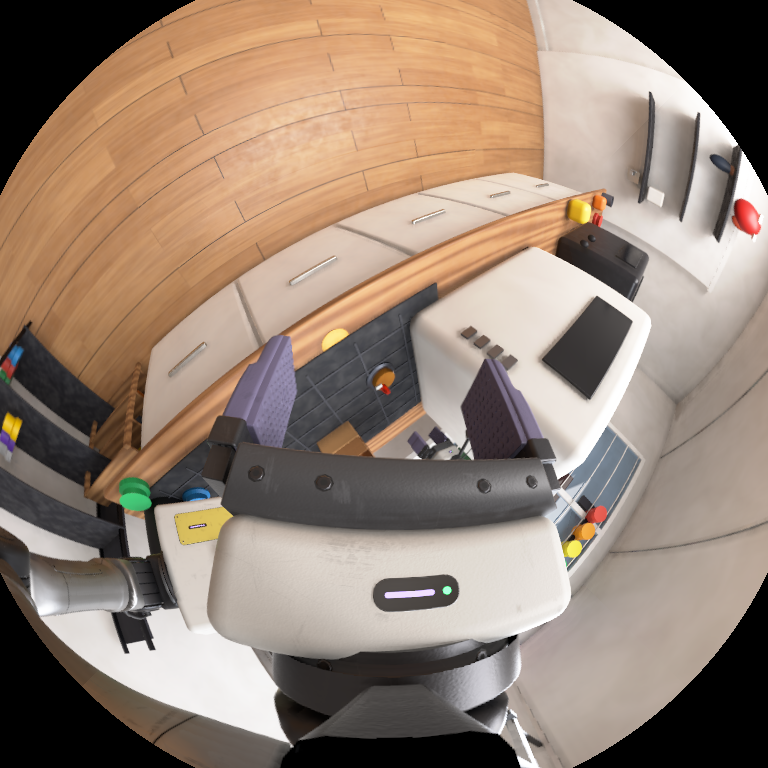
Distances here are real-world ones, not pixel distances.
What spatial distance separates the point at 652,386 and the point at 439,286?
3.426m

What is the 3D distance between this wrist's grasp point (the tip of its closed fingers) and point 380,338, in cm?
61.3

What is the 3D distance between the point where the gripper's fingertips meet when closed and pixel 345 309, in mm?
519

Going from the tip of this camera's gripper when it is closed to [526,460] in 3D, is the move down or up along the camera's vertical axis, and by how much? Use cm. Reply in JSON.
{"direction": "down", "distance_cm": 2.9}

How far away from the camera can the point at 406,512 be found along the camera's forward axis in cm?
5.7

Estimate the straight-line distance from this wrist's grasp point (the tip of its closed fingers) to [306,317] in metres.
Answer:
0.508

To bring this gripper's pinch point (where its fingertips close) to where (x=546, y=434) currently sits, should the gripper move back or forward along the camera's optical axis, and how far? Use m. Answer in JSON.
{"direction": "forward", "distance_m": 0.343}

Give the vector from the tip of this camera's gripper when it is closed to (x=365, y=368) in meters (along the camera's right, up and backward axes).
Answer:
(-0.057, 0.042, -0.639)

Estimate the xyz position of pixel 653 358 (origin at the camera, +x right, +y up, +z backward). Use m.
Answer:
(3.256, 0.308, -1.879)

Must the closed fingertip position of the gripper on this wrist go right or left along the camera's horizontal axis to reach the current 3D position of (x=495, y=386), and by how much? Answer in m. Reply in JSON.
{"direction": "right", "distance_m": 0.050}

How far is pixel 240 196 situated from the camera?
848 millimetres

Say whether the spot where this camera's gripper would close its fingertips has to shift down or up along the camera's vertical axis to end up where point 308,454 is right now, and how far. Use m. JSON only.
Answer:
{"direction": "down", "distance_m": 0.023}

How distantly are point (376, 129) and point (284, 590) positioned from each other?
1.688 m

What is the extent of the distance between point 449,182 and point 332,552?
2055mm

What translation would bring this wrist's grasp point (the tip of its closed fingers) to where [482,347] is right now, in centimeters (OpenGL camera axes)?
(24.5, 8.7, -47.8)

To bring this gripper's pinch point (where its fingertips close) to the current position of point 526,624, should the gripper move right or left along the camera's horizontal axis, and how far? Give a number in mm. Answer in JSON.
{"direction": "right", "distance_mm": 33}

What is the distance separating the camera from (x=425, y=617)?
3.8 centimetres

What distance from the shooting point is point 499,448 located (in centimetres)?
10.2

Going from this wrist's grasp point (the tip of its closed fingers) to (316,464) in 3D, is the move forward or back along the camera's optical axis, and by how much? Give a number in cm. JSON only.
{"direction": "back", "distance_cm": 6.9}

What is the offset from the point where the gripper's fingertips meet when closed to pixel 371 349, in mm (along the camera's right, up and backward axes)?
(-37, 95, -608)
